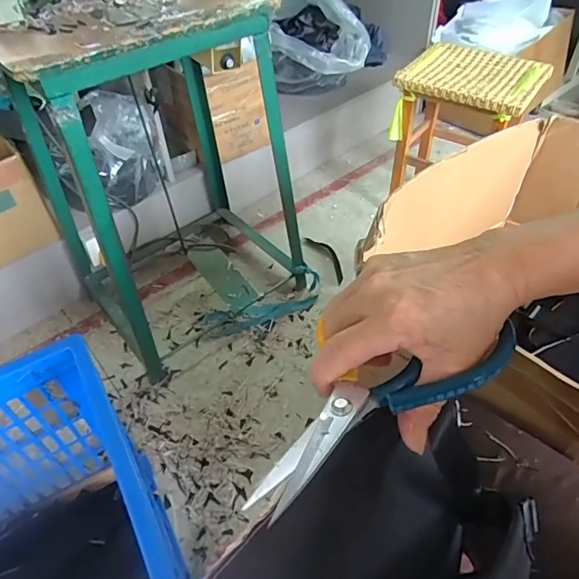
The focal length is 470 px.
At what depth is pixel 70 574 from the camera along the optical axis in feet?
2.524

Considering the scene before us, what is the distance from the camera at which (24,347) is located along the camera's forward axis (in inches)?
51.41

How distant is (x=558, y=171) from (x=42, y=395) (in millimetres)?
993

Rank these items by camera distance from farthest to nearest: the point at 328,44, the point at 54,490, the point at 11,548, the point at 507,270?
the point at 328,44 > the point at 54,490 > the point at 11,548 > the point at 507,270

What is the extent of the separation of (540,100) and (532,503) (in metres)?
2.142

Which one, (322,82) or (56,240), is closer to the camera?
(56,240)

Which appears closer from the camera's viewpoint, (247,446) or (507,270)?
(507,270)

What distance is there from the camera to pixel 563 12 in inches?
67.53

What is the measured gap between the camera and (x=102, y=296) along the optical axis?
53.27 inches

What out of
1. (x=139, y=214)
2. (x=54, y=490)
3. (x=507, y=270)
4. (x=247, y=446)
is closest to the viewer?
(x=507, y=270)

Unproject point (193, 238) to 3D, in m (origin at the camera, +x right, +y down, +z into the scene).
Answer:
(-0.325, -0.171, 1.565)

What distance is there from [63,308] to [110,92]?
63.2 cm

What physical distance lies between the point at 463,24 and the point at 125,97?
1.423 m

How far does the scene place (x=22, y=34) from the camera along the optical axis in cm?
76.8

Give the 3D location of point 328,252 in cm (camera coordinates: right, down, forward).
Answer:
(12.5, -12.0, 151.9)

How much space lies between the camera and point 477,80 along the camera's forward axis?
123.2cm

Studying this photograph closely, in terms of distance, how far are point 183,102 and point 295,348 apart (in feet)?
2.542

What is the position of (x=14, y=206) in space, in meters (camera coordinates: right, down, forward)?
(-0.670, -0.203, 1.127)

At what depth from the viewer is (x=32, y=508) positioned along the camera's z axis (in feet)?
3.010

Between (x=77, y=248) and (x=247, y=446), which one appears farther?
(x=77, y=248)

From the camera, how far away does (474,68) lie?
127.5 centimetres

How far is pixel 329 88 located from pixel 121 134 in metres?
0.882

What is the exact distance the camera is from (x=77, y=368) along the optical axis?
2.431 feet
